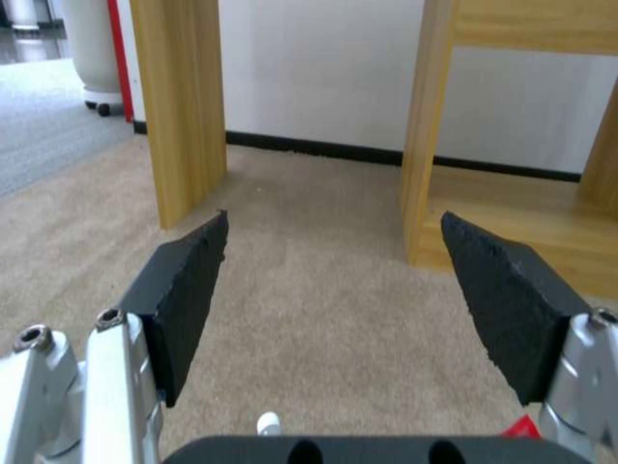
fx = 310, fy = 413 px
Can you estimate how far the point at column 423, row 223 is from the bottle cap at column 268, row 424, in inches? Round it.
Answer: 20in
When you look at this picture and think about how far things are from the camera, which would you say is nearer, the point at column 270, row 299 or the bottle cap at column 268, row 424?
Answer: The bottle cap at column 268, row 424
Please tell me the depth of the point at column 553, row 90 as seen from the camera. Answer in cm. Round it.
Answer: 111cm
